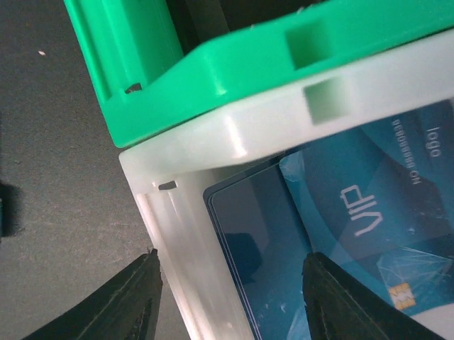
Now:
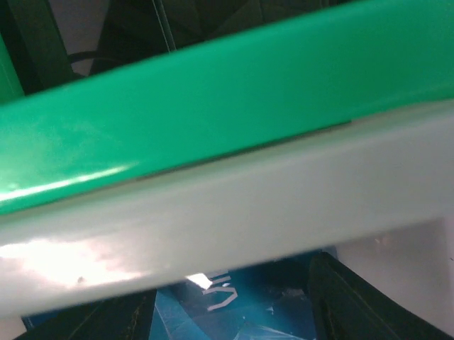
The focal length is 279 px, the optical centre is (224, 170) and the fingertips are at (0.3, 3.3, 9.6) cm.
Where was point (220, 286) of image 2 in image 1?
[367, 211]
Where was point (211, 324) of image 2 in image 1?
[358, 248]
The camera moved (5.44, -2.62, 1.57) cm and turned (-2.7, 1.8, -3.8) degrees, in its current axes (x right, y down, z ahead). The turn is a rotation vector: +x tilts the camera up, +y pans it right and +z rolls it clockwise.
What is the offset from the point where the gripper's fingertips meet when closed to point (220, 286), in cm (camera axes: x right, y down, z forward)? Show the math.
In image 1: (367, 211)
Lens distortion: small
With the camera's turn undone = (367, 211) rotated by (2.7, -1.8, 3.8) degrees = (353, 206)
Parallax in x = 353 - 220 = 133 px
Pixels from centre = 353 - 224 = 129 px
Depth = (focal length · move right - pixels from centre · move ahead) / parallax = (279 · 5.44 - 129 · 1.57) / 133 = (1517.76 - 202.53) / 133 = 1315.23 / 133 = 9.9 cm
Right of the camera = (x - centre x) · depth / focal length = (220 - 224) · 9.9 / 279 = -0.1 cm
Down from the camera = (y - centre y) · depth / focal length = (286 - 170) · 9.9 / 279 = 4.1 cm
Offset = (right, down, depth) - fingertips = (-0.1, 4.1, 9.9) - (0.3, 3.3, 9.6) = (-0.4, 0.8, 0.3) cm
Between the fingers? yes
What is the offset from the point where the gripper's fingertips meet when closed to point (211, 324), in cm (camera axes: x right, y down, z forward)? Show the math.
In image 1: (358, 248)
Lens distortion: small
With the camera's turn undone = (358, 248) rotated by (2.7, -1.8, 3.8) degrees = (341, 241)
Parallax in x = 341 - 211 = 130 px
Pixels from centre = 341 - 224 = 117 px
Depth = (focal length · move right - pixels from centre · move ahead) / parallax = (279 · 5.44 - 117 · 1.57) / 130 = (1517.76 - 183.69) / 130 = 1334.07 / 130 = 10.3 cm
Right of the camera = (x - centre x) · depth / focal length = (211 - 224) · 10.3 / 279 = -0.5 cm
Down from the camera = (y - centre y) · depth / focal length = (324 - 170) · 10.3 / 279 = 5.7 cm
Offset = (right, down, depth) - fingertips = (-0.5, 5.7, 10.3) - (0.3, 3.3, 9.6) = (-0.8, 2.4, 0.7) cm
Between the fingers? no
